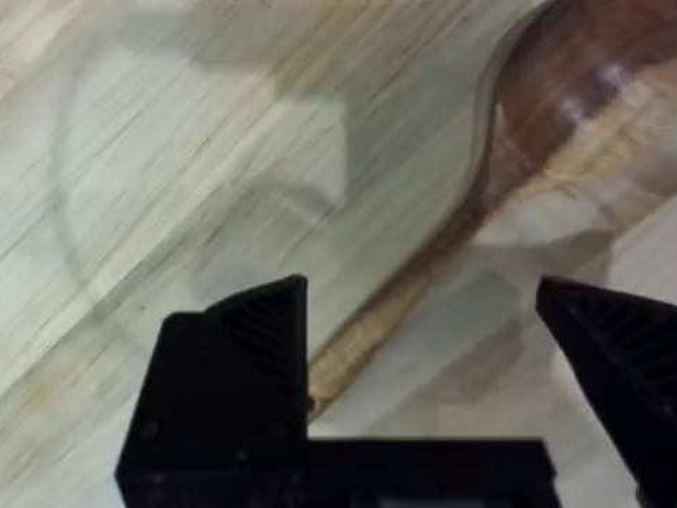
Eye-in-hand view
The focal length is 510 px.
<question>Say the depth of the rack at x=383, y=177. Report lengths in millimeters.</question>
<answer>not in this picture</answer>
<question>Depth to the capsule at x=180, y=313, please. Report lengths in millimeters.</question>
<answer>capsule not found</answer>
<question>i need the depth for the spoon at x=564, y=98
Report lengths in millimeters.</question>
<answer>215 mm</answer>
